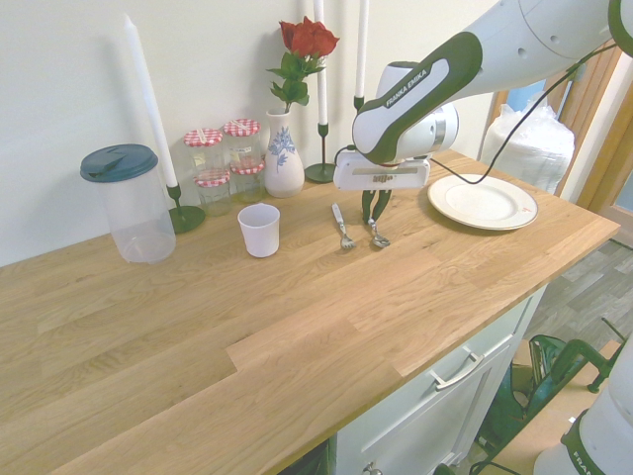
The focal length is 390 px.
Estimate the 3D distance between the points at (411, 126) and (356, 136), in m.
0.099
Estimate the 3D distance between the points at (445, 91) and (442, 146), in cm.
17.4
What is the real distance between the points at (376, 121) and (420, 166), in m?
0.249
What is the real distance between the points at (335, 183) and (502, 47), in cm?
41.0
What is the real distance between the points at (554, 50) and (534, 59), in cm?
2.0
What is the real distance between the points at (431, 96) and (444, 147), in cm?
17.1
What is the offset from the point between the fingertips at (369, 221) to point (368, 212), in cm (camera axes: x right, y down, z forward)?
-0.7, -1.8, -3.2
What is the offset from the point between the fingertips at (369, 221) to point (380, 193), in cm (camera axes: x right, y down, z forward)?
1.7, -5.8, -5.1
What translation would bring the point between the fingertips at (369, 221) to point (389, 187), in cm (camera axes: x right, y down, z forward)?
3.1, -6.8, -7.7
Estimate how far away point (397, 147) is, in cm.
59.6
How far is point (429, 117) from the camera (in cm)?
60.6
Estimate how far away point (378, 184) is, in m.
0.806
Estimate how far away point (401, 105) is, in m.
0.536
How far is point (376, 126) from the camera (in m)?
0.580
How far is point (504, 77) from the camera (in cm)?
44.9
